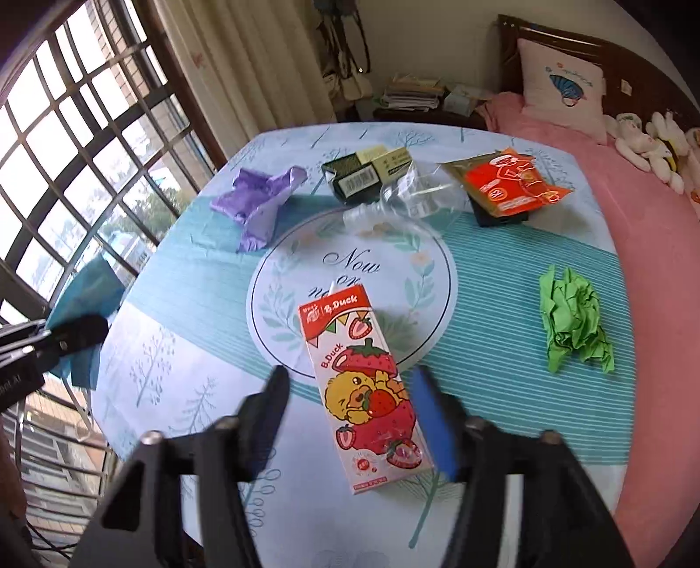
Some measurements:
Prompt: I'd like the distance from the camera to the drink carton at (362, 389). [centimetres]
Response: 15.5

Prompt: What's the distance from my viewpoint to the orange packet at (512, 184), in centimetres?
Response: 22.5

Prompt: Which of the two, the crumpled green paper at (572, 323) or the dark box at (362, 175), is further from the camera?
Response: dark box

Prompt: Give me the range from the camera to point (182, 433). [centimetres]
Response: 19.8

